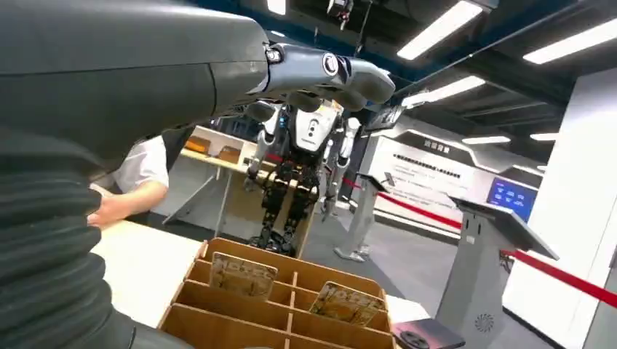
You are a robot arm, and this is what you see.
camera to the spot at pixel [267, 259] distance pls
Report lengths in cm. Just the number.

32.6

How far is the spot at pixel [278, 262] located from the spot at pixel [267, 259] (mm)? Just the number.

12

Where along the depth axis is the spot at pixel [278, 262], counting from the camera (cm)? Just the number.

32.5

